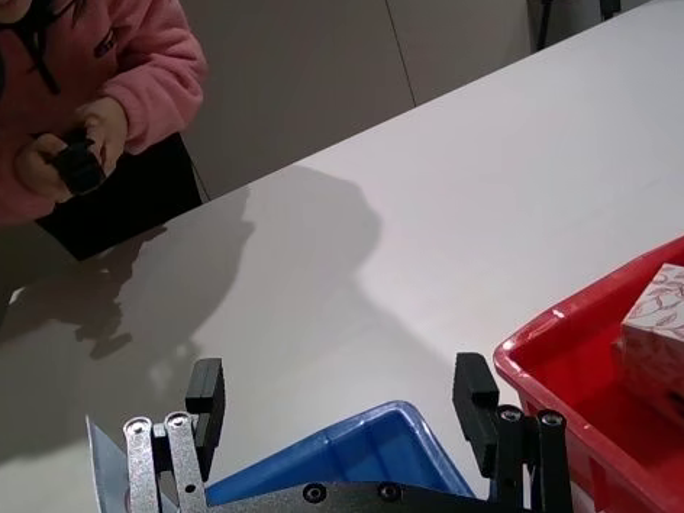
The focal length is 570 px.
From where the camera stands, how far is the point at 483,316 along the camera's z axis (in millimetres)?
485

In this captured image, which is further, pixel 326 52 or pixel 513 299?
pixel 326 52

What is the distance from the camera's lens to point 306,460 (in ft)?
1.083

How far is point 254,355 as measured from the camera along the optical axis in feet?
1.747

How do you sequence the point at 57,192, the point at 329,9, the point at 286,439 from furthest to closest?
1. the point at 329,9
2. the point at 57,192
3. the point at 286,439

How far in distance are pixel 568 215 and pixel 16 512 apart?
56.0 cm

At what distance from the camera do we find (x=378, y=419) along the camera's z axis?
33.5 cm

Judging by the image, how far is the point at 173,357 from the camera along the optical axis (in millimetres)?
571

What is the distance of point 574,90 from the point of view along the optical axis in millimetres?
776

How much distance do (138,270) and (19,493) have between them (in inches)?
12.25

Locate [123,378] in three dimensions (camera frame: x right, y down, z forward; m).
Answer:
(-0.221, 0.124, 0.569)

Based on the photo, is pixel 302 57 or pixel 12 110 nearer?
pixel 12 110

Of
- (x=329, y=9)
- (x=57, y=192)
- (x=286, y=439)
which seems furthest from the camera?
(x=329, y=9)

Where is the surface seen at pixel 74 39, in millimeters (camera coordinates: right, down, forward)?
(-332, -269, 677)

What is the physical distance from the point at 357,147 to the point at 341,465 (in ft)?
1.899

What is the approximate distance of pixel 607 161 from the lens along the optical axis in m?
0.619

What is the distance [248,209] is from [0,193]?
303mm

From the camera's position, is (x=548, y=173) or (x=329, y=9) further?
(x=329, y=9)

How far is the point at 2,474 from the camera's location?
0.509 m

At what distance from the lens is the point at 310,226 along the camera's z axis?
69.1 cm

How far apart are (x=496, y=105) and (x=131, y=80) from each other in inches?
19.60

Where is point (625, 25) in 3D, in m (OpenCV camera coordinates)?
(0.454, -0.372, 0.914)

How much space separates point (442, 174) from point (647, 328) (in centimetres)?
39.3
